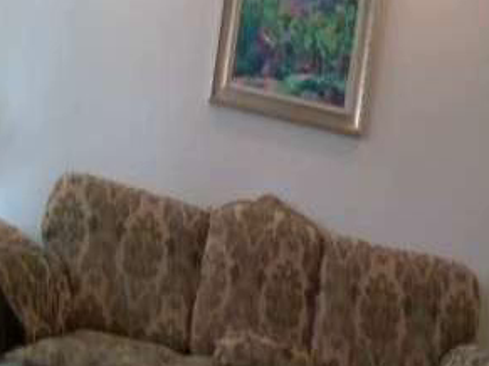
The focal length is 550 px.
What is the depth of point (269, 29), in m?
2.88
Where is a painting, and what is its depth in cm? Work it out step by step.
Pixel: (299, 14)
Endpoints: (222, 28), (370, 49)
Apparent span = √((370 - 222)² + (49 - 28)²) = 149 px
True span ≈ 78.1 cm
Distance = focal length · true span / apparent span = 550 · 78.1 / 149 = 288.3 cm
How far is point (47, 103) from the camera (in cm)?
284.6
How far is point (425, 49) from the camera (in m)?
2.91
